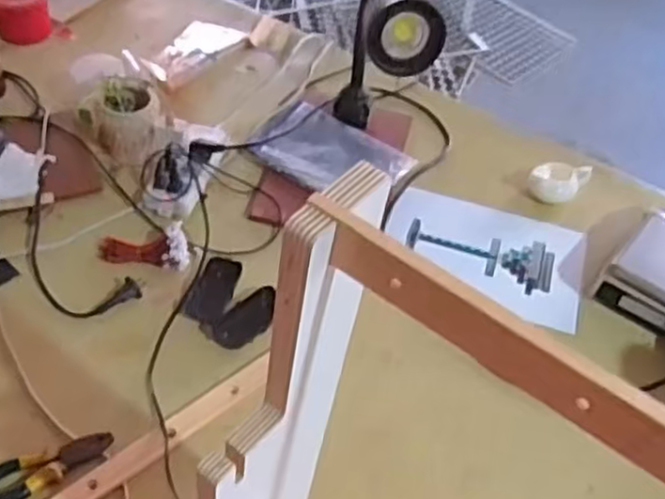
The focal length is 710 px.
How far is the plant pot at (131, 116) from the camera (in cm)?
112.4
